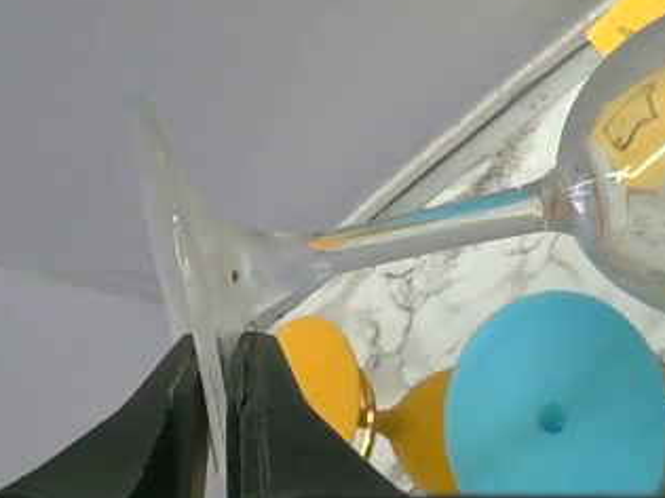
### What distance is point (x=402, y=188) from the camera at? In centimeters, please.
Somewhere near 70.0 centimeters.

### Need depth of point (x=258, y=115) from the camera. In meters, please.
Maybe 0.611 meters.

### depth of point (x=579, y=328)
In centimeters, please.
Roughly 24.3 centimeters.

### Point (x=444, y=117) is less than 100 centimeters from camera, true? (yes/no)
yes

